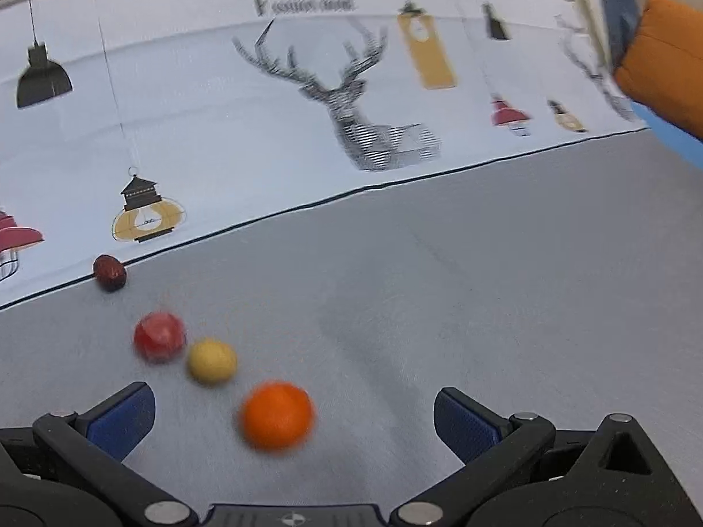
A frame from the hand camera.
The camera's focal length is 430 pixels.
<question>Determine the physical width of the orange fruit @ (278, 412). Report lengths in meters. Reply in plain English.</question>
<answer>The orange fruit @ (278, 412) has a width of 0.04m.</answer>
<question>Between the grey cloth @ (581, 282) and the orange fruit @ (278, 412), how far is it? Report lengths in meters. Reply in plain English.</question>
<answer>Straight-line distance, the orange fruit @ (278, 412) to the grey cloth @ (581, 282): 0.27m.</answer>
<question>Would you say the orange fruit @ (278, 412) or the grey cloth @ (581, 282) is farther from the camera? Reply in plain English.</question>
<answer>Of the orange fruit @ (278, 412) and the grey cloth @ (581, 282), the camera is farther from the grey cloth.</answer>
